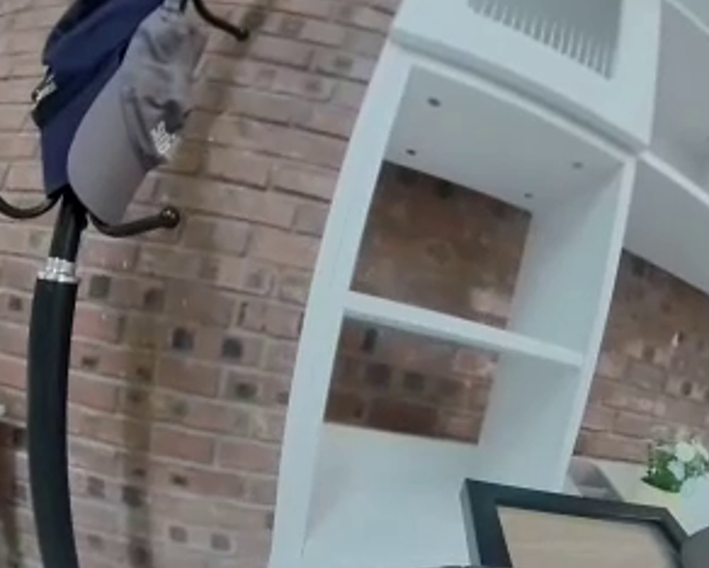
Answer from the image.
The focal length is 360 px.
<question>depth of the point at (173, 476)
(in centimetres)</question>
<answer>58.8 cm.</answer>
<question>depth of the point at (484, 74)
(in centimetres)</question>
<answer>35.2 cm.</answer>
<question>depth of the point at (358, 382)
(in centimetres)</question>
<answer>61.6 cm.</answer>
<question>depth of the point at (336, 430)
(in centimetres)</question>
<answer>52.7 cm.</answer>
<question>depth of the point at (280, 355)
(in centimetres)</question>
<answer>61.8 cm.</answer>
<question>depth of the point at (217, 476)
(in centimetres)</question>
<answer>59.0 cm.</answer>
